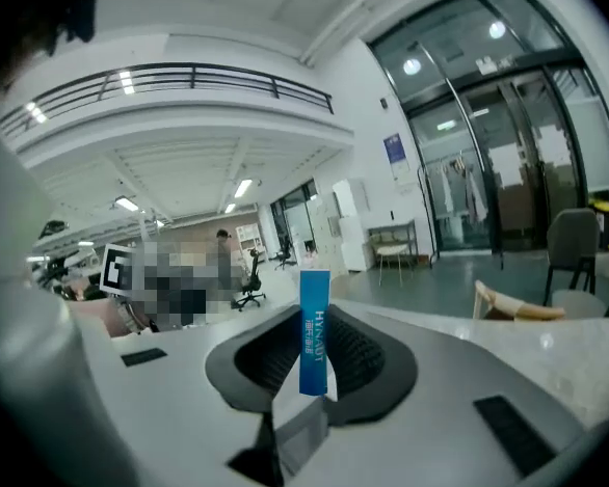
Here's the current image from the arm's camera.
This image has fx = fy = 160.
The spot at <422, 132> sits 1.76 m from the camera.
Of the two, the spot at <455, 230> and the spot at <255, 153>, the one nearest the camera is the spot at <455, 230>.
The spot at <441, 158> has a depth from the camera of 1.62 m.
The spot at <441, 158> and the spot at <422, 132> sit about 0.57 m from each other.
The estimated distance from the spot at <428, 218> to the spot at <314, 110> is 2.41 m.
